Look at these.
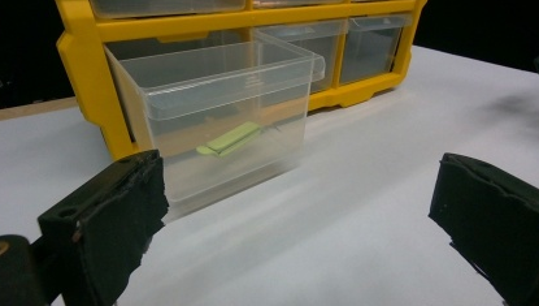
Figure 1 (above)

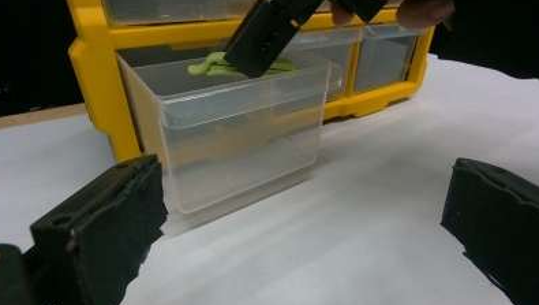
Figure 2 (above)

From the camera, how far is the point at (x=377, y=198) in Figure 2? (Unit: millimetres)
It's 239 millimetres away.
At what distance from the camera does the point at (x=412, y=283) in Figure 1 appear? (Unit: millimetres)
It's roughly 167 millimetres from the lens.
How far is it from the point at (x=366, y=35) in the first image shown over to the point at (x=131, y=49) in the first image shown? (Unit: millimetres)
About 265 millimetres apart.
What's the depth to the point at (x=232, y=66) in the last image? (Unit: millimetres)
185 millimetres.
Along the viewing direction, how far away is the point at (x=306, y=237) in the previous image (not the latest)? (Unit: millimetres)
Roughly 194 millimetres from the viewpoint.
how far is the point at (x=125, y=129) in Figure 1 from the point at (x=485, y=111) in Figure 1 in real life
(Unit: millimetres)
Best guess: 419 millimetres.
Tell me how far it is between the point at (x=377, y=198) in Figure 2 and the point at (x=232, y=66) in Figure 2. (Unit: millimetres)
Approximately 153 millimetres.
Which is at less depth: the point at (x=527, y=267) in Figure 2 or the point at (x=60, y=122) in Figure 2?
The point at (x=527, y=267) in Figure 2 is closest.
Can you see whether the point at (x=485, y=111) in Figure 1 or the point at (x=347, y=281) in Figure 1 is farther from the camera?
The farther one is the point at (x=485, y=111) in Figure 1.
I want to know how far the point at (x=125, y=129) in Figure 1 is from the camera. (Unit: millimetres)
It's 220 millimetres away.
